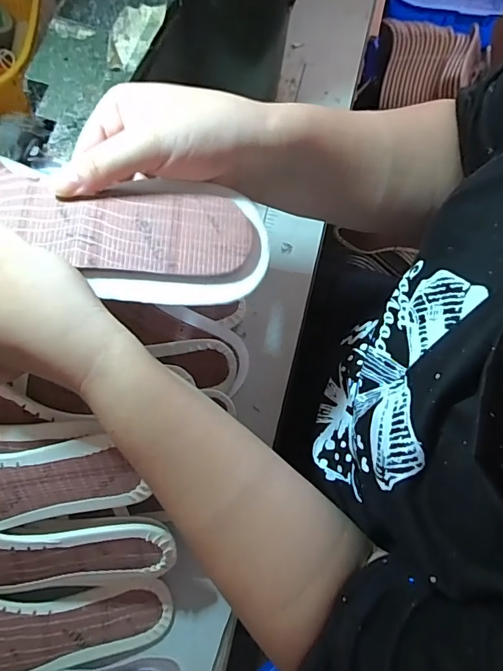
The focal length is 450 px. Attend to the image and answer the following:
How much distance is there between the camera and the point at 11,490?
287mm

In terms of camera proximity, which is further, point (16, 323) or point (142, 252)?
point (142, 252)

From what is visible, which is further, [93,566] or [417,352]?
[93,566]

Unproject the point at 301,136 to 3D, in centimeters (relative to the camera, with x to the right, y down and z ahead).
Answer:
(2.8, -11.8, 27.8)

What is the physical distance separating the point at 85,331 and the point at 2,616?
0.829ft

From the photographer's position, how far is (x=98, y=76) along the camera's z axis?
29.5cm

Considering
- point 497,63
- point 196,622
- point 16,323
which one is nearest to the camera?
point 16,323

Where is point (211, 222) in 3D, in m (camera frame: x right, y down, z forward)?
(-0.026, -0.066, 0.269)

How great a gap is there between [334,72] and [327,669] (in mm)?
592

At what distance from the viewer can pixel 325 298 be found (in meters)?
0.589

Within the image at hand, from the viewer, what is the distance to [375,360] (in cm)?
29.2

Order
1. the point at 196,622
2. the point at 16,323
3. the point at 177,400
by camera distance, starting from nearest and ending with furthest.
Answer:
the point at 16,323 < the point at 177,400 < the point at 196,622

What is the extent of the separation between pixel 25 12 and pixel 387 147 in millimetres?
458

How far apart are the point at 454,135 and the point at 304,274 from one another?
0.182 metres

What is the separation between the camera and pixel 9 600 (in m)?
0.316

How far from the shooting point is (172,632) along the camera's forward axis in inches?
13.54

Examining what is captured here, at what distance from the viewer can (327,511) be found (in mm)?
279

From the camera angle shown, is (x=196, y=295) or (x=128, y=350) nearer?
(x=128, y=350)

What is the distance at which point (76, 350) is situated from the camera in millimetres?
214

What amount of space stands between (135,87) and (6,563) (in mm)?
325

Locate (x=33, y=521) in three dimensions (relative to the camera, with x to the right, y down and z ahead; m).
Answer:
(-0.151, 0.128, 0.294)

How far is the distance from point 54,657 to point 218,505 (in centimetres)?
21.4

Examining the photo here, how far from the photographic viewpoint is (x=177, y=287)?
26.1 cm
